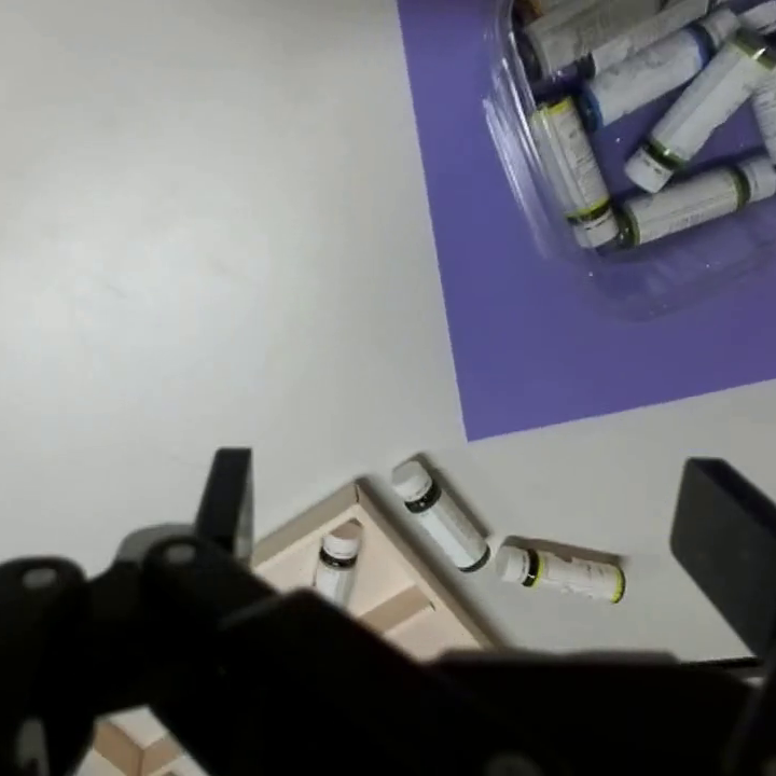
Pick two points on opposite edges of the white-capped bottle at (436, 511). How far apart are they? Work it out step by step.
Real size ≈ 8.2 cm
Endpoints: (398, 465), (481, 566)
Size in the image = sqrt((481 - 398)^2 + (566 - 465)^2) = 131 px
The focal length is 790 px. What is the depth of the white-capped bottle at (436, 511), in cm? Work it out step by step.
Distance from the camera = focal length * real size / size in the image = 790 * 8.2 / 131 = 49.5 cm
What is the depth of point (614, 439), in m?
0.477
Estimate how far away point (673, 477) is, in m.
0.491
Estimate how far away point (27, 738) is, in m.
0.081
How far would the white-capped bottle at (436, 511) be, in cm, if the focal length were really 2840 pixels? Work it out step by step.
Distance from the camera = focal length * real size / size in the image = 2840 * 8.2 / 131 = 177.8 cm
